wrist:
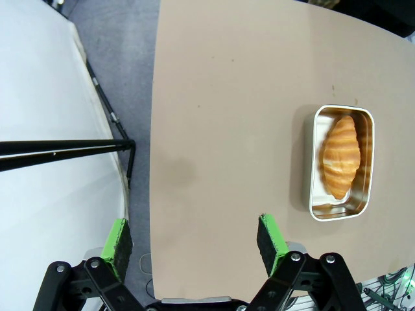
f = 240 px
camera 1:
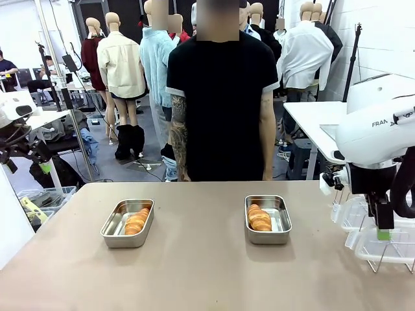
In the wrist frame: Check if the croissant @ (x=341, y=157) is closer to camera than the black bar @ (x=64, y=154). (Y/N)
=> Y
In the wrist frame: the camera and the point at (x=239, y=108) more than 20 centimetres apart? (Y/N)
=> Y
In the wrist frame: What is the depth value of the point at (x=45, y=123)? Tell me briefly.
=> Somewhere near 73.5 centimetres.
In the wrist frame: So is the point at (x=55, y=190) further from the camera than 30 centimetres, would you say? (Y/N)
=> Y
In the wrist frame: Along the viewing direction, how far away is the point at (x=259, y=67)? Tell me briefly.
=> The depth is 36.8 centimetres.
